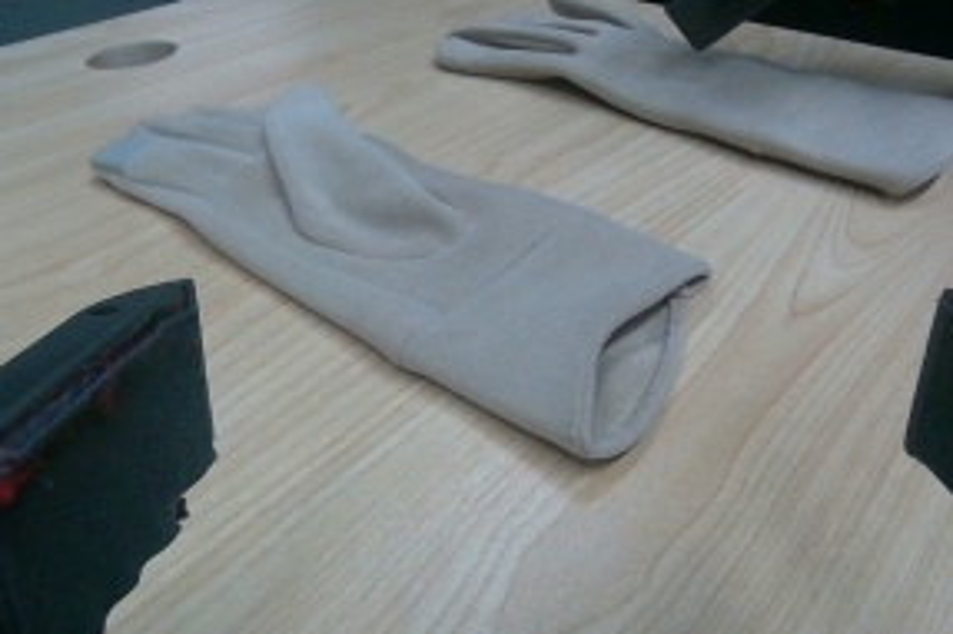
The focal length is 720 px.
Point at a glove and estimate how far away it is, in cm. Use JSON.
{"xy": [881, 137], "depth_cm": 27.7}
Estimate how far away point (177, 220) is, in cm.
26.1
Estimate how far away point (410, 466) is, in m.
0.166
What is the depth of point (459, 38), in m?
0.380
